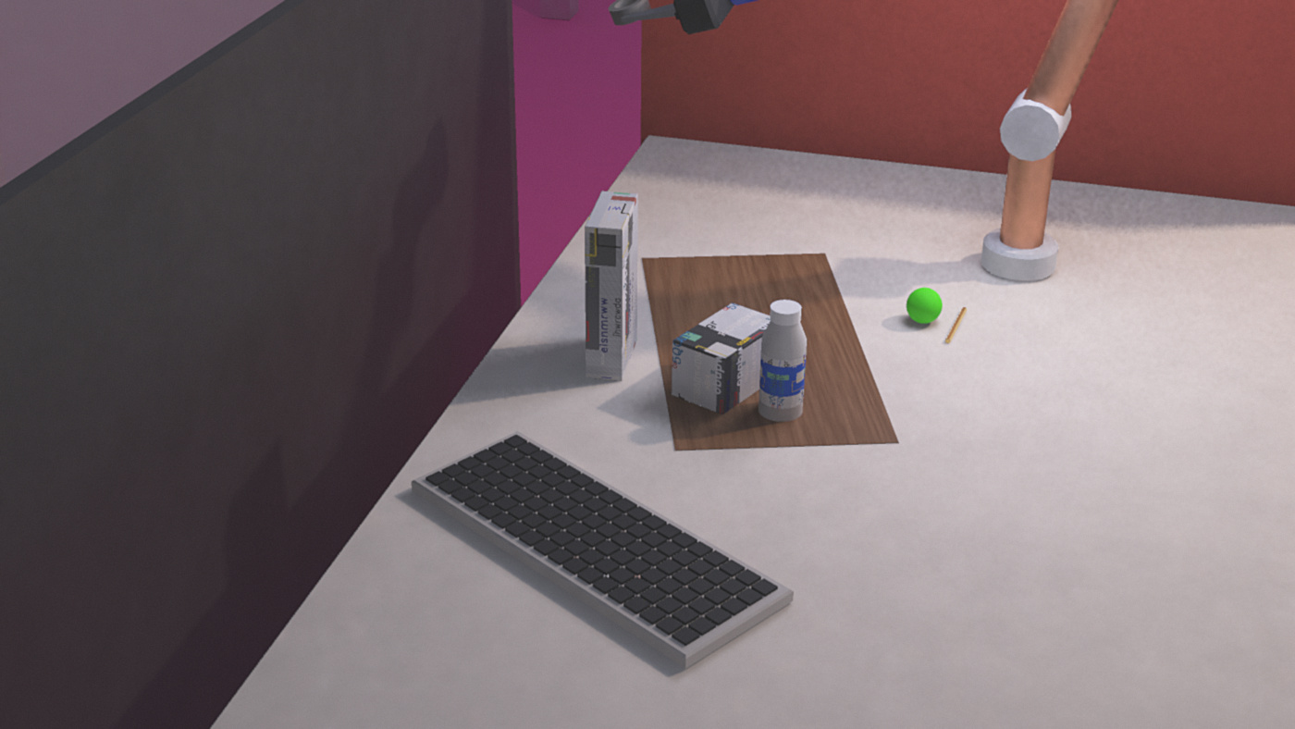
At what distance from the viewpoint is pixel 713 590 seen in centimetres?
145.2

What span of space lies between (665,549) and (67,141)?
3.012 meters

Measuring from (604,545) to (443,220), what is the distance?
2.743 feet

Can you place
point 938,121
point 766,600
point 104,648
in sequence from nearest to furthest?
point 766,600 < point 104,648 < point 938,121

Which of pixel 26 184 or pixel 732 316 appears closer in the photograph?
pixel 26 184

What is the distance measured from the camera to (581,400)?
1760mm

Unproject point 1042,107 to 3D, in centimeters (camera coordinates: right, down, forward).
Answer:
(43.7, -28.4, 190.6)

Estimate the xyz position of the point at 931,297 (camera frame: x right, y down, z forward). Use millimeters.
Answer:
(310, -73, 1890)

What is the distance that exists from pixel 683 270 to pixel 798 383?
35.4 cm

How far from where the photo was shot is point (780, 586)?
146.3 centimetres

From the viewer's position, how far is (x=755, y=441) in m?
1.691

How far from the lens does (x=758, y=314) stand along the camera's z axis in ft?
5.861

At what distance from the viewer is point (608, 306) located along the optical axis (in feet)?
5.754

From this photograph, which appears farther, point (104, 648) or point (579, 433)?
point (579, 433)

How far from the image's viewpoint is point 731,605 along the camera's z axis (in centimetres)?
143.4

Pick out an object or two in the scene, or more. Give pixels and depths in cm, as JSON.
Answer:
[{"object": "keyboard", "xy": [604, 547], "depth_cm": 150.5}, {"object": "box", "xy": [720, 359], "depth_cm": 170.7}]

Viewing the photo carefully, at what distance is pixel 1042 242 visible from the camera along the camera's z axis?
2.014 metres

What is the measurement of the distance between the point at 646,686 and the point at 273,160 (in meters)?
0.702
